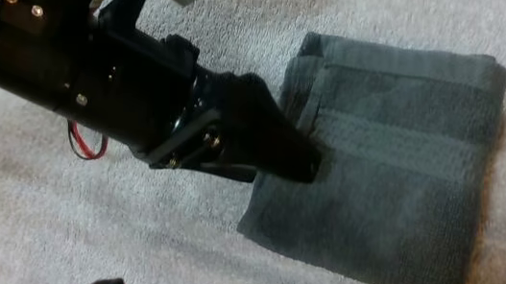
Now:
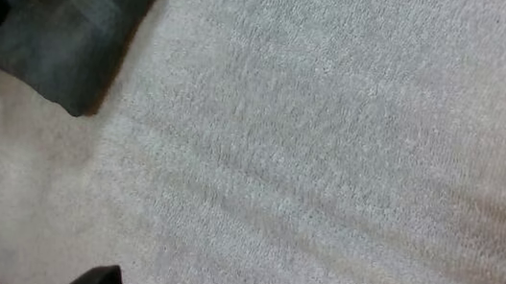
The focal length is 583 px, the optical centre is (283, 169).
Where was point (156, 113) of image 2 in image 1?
[14, 158]
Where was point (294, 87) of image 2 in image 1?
hidden
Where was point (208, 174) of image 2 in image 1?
[70, 210]
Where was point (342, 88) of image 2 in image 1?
hidden
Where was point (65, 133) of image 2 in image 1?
out of view
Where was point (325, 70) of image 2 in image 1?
hidden
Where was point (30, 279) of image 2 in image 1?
out of view
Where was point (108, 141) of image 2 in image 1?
out of view
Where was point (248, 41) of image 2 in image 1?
hidden
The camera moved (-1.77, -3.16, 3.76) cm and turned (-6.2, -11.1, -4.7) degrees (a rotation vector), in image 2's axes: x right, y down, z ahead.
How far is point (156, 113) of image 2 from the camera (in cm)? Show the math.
Same point in image 1: (14, 158)
Lens distortion: small
Corrected for the turn = (14, 158) rotated by (6.2, 11.1, 4.7) degrees = (144, 81)
Parallax in y = 81 - 113 = -32 px
Pixels from centre = 81 - 169 = -88 px
Depth = (focal length · move down - pixels from centre · move ahead) / parallax = (583 · (-3.16) - (-88) · 3.76) / (-32) = (-1842.28 - (-330.88)) / (-32) = -1511.4 / (-32) = 47.2 cm
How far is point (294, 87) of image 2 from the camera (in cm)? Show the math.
Same point in image 1: hidden, so can't triangulate
Estimated depth ≈ 41.3 cm
